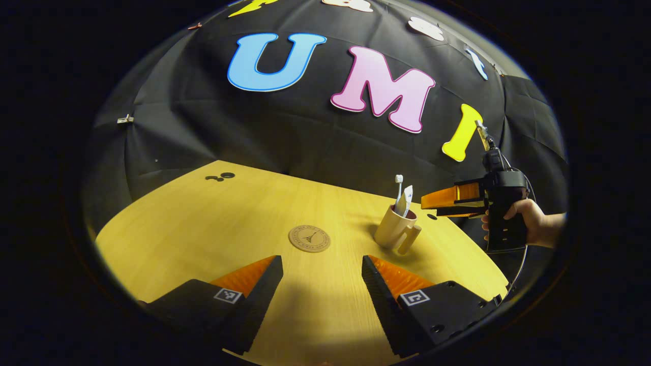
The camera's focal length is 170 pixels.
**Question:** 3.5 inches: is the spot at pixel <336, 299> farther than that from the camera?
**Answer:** Yes.

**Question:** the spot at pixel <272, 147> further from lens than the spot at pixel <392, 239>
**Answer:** Yes.

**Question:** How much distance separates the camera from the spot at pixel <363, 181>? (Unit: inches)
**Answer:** 25.3 inches.

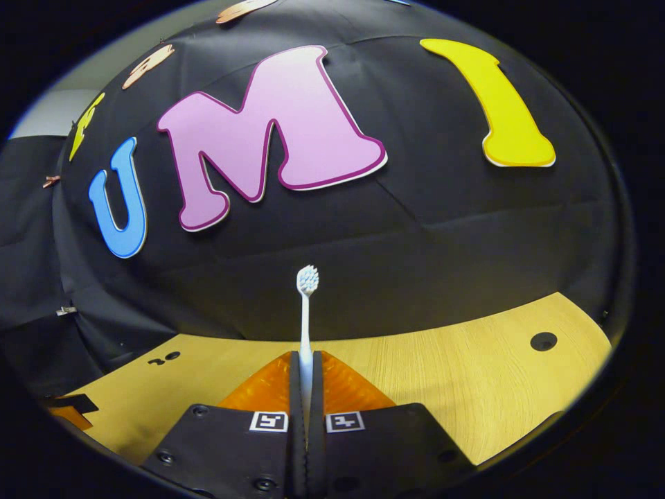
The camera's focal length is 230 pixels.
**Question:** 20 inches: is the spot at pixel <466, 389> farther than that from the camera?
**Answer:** No.

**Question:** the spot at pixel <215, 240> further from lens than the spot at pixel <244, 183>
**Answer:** Yes.

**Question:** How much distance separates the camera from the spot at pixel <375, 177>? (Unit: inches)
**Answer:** 10.6 inches.

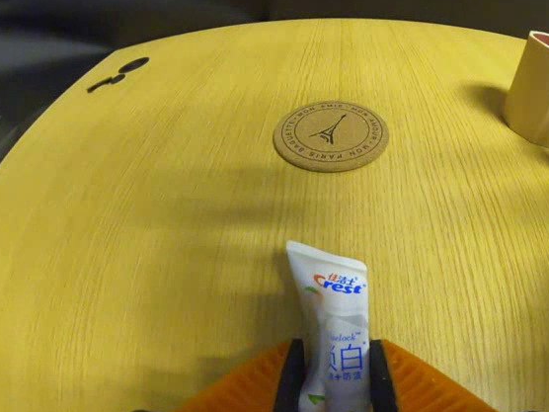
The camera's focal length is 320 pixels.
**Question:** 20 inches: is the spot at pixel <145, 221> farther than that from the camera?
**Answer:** No.

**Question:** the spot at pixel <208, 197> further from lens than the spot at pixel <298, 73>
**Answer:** No.

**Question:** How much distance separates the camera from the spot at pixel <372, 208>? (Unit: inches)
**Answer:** 7.6 inches.

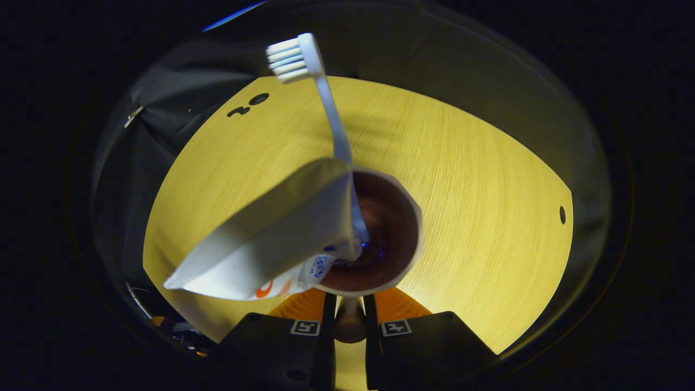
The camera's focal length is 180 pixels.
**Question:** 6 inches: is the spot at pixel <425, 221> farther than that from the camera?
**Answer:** Yes.

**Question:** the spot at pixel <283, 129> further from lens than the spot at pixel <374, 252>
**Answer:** Yes.

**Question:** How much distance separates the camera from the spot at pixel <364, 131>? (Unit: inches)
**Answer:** 10.3 inches.

